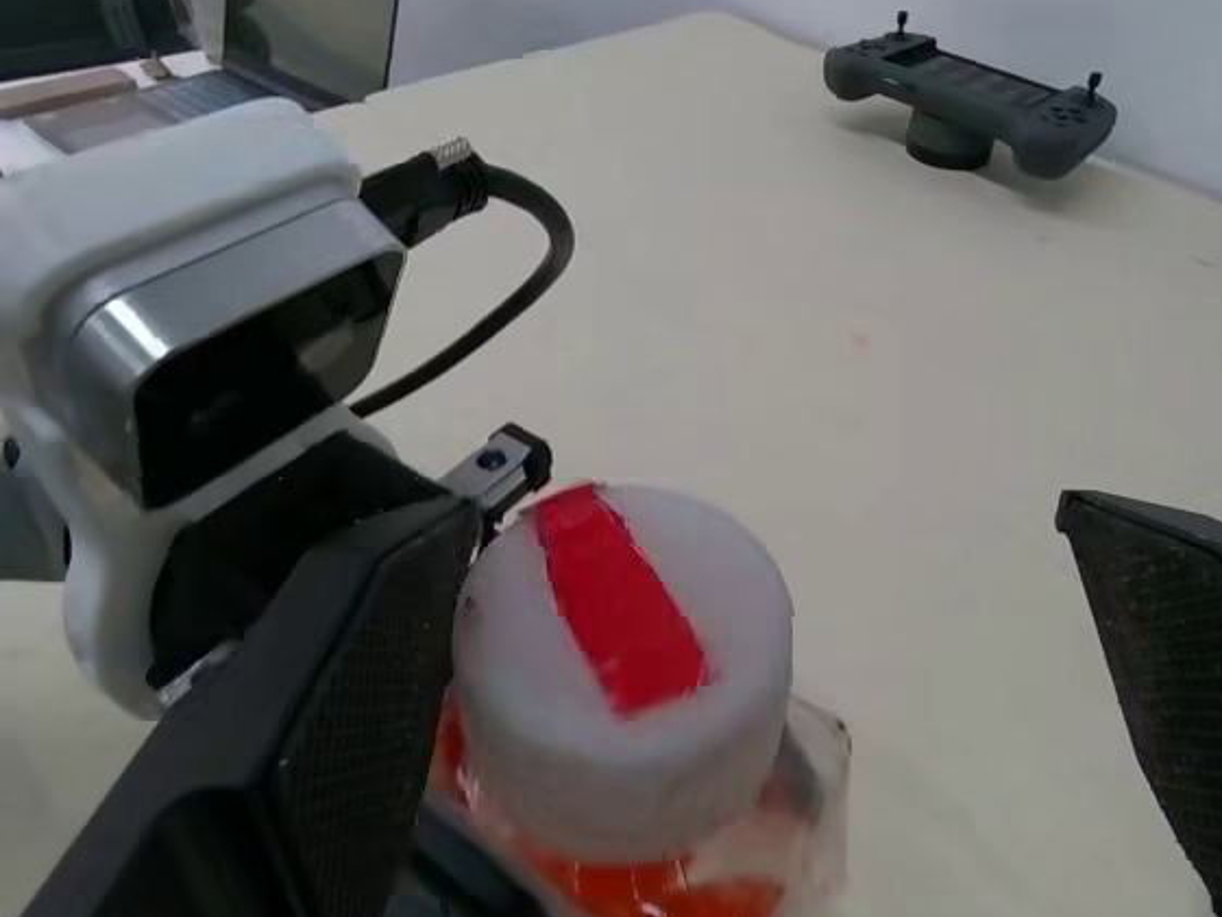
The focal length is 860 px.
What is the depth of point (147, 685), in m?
0.141
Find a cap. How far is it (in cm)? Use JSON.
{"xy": [619, 663], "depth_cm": 9.7}
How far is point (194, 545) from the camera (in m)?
0.131
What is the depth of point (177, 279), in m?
0.097
